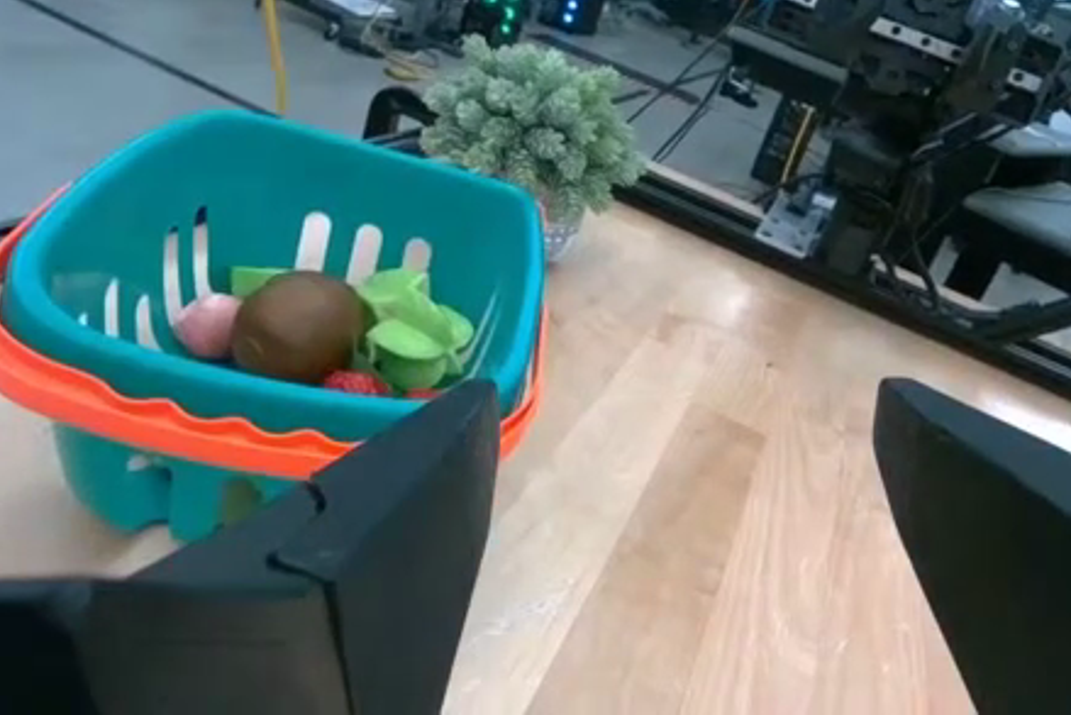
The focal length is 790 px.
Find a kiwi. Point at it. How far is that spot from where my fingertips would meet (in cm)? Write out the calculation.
Where the fingertips would meet: pixel (696, 421), depth ≈ 11.0 cm
Kiwi: pixel (301, 325), depth ≈ 33.6 cm
Ahead = object depth - fingertip depth = 33.6 - 11.0 = 22.6 cm
Right of the fingertips ≈ -14.7 cm
Down from the fingertips ≈ -0.1 cm
Total distance = √(ahead² + right² + down²) = √(22.6² + (-14.7)² + (-0.1)²) = 27.0 cm
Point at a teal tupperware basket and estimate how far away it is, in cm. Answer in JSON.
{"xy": [240, 189], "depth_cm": 38.9}
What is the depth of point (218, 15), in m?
3.59
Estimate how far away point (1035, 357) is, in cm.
69.0
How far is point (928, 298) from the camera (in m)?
0.72
